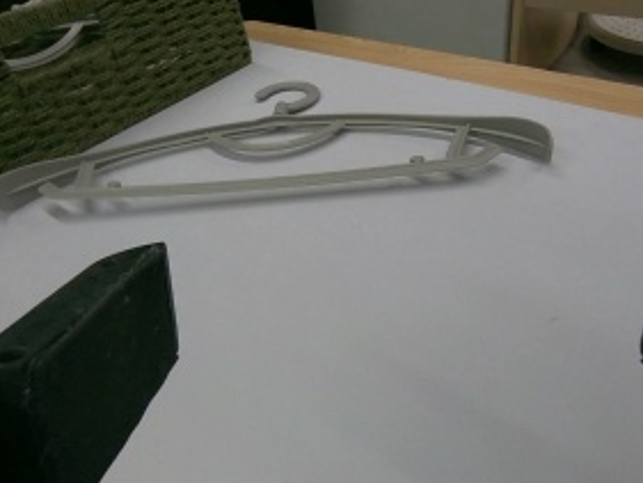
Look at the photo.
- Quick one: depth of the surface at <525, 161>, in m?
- The camera is 0.347 m from the surface at <525, 161>.
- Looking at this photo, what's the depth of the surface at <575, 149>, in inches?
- It's roughly 13.7 in from the lens.
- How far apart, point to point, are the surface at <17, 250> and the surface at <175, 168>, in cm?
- It's about 12.5 cm.
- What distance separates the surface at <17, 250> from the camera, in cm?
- I'd say 36.8 cm.
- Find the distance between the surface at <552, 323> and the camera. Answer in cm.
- That's 24.5 cm.
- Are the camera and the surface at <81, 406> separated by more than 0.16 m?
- No
